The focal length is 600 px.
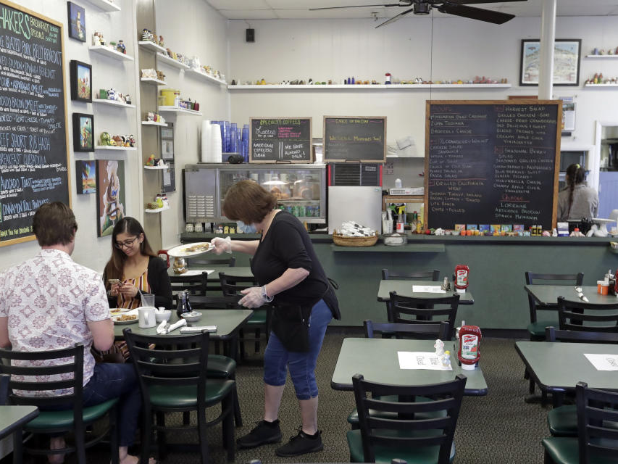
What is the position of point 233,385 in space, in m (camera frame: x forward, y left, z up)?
(3.39, 0.43, -0.87)

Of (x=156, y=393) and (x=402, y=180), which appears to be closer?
(x=156, y=393)

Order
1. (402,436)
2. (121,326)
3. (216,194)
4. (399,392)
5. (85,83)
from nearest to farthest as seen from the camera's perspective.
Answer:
(399,392)
(402,436)
(121,326)
(85,83)
(216,194)

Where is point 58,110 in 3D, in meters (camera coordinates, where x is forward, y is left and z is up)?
(3.88, 1.61, 0.78)

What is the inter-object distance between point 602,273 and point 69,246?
4.82 meters

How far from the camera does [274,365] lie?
3.32 m

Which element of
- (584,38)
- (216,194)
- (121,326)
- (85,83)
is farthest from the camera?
(584,38)

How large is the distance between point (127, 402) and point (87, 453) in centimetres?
64

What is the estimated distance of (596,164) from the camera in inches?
330

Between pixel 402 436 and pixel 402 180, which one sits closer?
pixel 402 436

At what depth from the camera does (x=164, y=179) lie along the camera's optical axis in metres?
5.72

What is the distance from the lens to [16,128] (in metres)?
3.42

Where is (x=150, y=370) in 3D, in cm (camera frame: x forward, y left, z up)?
(304, 80, -70)

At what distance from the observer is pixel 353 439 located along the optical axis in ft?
8.65

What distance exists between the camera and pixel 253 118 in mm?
6372

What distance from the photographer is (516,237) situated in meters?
5.69

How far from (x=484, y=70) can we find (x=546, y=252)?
3688 mm

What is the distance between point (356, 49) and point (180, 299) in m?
5.94

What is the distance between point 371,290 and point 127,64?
303 cm

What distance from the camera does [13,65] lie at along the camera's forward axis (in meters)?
3.40

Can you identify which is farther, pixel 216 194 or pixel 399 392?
pixel 216 194

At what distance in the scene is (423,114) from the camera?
8.51m

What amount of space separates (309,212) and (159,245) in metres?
1.55
